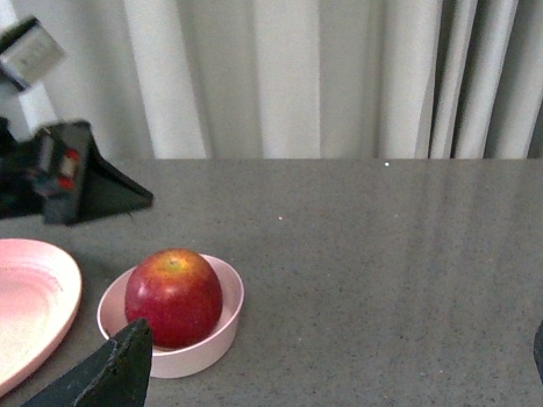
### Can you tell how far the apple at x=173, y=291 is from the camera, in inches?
about 13.7 inches

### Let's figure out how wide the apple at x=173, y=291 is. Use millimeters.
about 75 millimeters

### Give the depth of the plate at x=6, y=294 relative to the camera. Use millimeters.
about 448 millimeters

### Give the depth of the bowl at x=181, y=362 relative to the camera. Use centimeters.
about 35.3 centimeters

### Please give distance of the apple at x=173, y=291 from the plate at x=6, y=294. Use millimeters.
about 219 millimeters

